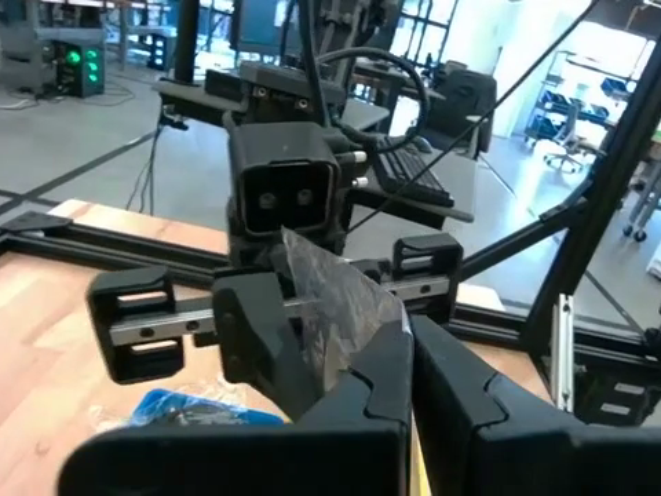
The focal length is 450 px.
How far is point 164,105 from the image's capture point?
1.060 meters

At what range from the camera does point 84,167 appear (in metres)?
2.926

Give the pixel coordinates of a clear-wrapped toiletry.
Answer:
(332, 306)

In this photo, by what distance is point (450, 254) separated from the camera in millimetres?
236

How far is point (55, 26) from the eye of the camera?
4.209 meters

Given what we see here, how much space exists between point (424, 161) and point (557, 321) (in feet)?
2.217

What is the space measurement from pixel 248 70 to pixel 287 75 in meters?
0.024

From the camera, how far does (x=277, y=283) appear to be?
199 millimetres

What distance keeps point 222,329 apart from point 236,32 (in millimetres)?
813

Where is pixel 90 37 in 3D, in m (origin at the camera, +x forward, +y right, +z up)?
(4.298, -2.217, 1.947)

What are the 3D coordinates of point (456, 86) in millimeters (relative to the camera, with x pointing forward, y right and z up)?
(3372, 973, 1245)

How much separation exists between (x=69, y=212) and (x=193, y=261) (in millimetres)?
217

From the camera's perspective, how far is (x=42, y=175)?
2.720 metres

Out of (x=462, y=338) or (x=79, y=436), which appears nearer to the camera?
(x=79, y=436)

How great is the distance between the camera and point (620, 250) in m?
3.575

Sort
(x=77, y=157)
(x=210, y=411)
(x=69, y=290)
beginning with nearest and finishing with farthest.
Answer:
1. (x=210, y=411)
2. (x=69, y=290)
3. (x=77, y=157)

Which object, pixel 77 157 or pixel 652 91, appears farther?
pixel 77 157

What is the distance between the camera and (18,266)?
0.568m
